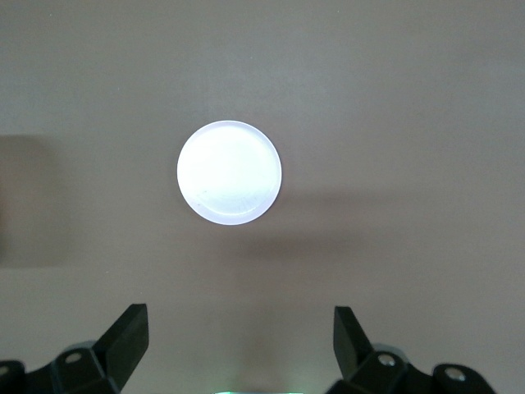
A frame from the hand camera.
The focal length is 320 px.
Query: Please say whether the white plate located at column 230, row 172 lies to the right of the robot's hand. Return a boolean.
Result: False
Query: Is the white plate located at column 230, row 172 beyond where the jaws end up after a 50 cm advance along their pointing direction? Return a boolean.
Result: False
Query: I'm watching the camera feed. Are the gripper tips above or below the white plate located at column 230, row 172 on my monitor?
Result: Below
